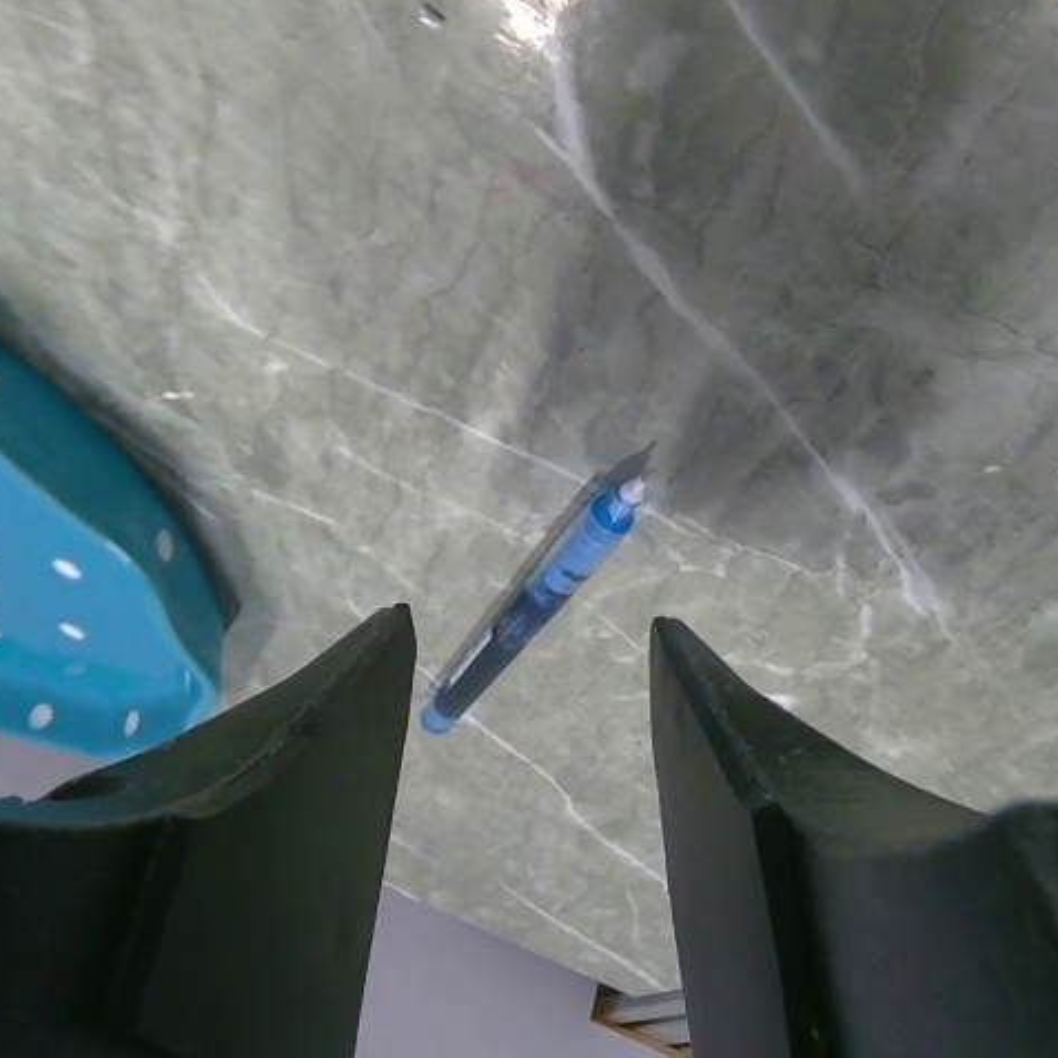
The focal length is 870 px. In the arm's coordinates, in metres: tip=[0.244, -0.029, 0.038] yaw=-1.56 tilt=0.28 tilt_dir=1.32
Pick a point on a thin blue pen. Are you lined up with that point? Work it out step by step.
Thin blue pen: at (537, 595)
Going straight down, the gripper lands at: (572, 536)
Gap right in the picture ≈ -0.007 m
Gap up in the picture ≈ -0.020 m
Picture right, in the arm's axes = (cos(yaw), sin(yaw)) = (cos(-1.56), sin(-1.56)) = (0.011, -1.000)
Picture up, in the arm's axes = (-sin(yaw), cos(yaw)) = (1.000, 0.011)
Move = gap right × picture right + gap up × picture up = -0.007 × (0.011, -1.000) + (-0.020) × (1.000, 0.011) = (-0.020, 0.007) m
New position = tip + move = (0.244, -0.029) + (-0.020, 0.007) = (0.224, -0.022) m
Length of the move = √((-0.020)² + 0.007²) = 0.021 m
Lined up (within 0.02 m)? 0.021 ≥ 0.02, so no
